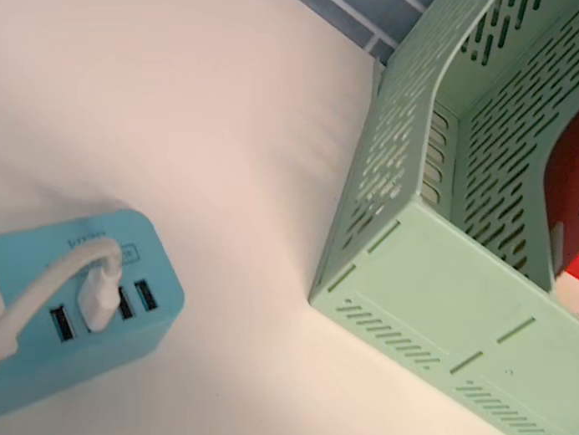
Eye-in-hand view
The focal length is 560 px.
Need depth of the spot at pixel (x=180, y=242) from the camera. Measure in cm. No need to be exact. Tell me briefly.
28 cm.
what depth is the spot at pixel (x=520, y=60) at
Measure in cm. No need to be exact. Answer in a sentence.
It's 42 cm away.
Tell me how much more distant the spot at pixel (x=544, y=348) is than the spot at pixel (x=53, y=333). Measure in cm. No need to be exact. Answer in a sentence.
That's about 6 cm.
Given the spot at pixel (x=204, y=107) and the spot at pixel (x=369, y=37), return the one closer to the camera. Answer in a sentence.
The spot at pixel (x=204, y=107) is in front.
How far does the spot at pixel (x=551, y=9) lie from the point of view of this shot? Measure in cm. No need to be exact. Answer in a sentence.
It's roughly 39 cm from the lens.
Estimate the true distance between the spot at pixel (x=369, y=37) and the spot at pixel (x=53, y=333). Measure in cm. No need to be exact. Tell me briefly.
~37 cm
